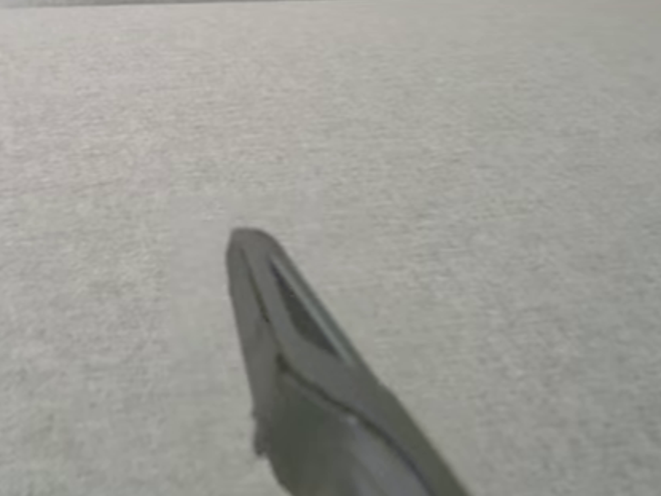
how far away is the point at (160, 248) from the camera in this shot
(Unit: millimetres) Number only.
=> 211
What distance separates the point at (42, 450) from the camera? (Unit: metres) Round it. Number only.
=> 0.16
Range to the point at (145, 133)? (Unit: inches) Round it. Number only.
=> 10
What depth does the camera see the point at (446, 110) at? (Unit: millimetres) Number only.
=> 305
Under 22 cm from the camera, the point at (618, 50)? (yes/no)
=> No.
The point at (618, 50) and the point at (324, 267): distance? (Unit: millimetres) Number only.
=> 234
